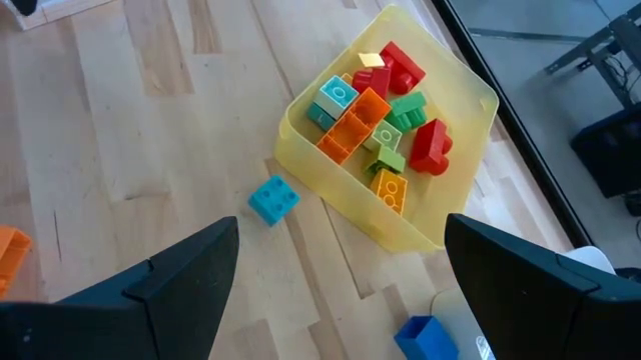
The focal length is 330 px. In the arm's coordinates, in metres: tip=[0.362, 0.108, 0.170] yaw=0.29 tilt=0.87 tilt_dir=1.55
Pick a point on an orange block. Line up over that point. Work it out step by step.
Orange block: pixel (388, 186)
Where the gripper would land: (255, 295)
Error right in the image ≈ 0.126 m
Error up in the image ≈ 0.112 m
Image right, in the arm's axes = (cos(yaw), sin(yaw)) = (cos(0.29), sin(0.29)) = (0.958, 0.286)
Image up, in the arm's axes = (-sin(yaw), cos(yaw)) = (-0.286, 0.958)
Move = error right × image right + error up × image up = 0.126 × (0.958, 0.286) + 0.112 × (-0.286, 0.958) = (0.089, 0.143) m
New position = tip + move = (0.362, 0.108) + (0.089, 0.143) = (0.451, 0.251) m
Distance to move = √(0.089² + 0.143²) = 0.168 m
Already lined up (within 0.02 m)? 0.168 ≥ 0.02, so no
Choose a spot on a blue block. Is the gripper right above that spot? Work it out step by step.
Blue block: pixel (274, 198)
Where the gripper would land: (255, 295)
Error right in the image ≈ 0.007 m
Error up in the image ≈ 0.078 m
Image right, in the arm's axes = (cos(yaw), sin(yaw)) = (cos(0.29), sin(0.29)) = (0.958, 0.286)
Image up, in the arm's axes = (-sin(yaw), cos(yaw)) = (-0.286, 0.958)
Move = error right × image right + error up × image up = 0.007 × (0.958, 0.286) + 0.078 × (-0.286, 0.958) = (-0.016, 0.077) m
New position = tip + move = (0.362, 0.108) + (-0.016, 0.077) = (0.346, 0.185) m
Distance to move = √((-0.016)² + 0.077²) = 0.079 m
Lined up (within 0.02 m)? 0.079 ≥ 0.02, so no
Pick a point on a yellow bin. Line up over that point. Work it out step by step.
Yellow bin: pixel (462, 98)
Where the gripper would land: (255, 295)
Error right in the image ≈ 0.251 m
Error up in the image ≈ 0.258 m
Image right, in the arm's axes = (cos(yaw), sin(yaw)) = (cos(0.29), sin(0.29)) = (0.958, 0.286)
Image up, in the arm's axes = (-sin(yaw), cos(yaw)) = (-0.286, 0.958)
Move = error right × image right + error up × image up = 0.251 × (0.958, 0.286) + 0.258 × (-0.286, 0.958) = (0.167, 0.319) m
New position = tip + move = (0.362, 0.108) + (0.167, 0.319) = (0.529, 0.427) m
Distance to move = √(0.167² + 0.319²) = 0.360 m
Already lined up (within 0.02 m)? 0.360 ≥ 0.02, so no
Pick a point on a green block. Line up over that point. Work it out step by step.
Green block: pixel (386, 135)
Where the gripper would land: (255, 295)
Error right in the image ≈ 0.128 m
Error up in the image ≈ 0.174 m
Image right, in the arm's axes = (cos(yaw), sin(yaw)) = (cos(0.29), sin(0.29)) = (0.958, 0.286)
Image up, in the arm's axes = (-sin(yaw), cos(yaw)) = (-0.286, 0.958)
Move = error right × image right + error up × image up = 0.128 × (0.958, 0.286) + 0.174 × (-0.286, 0.958) = (0.073, 0.203) m
New position = tip + move = (0.362, 0.108) + (0.073, 0.203) = (0.435, 0.311) m
Distance to move = √(0.073² + 0.203²) = 0.216 m
Already lined up (within 0.02 m)? 0.216 ≥ 0.02, so no
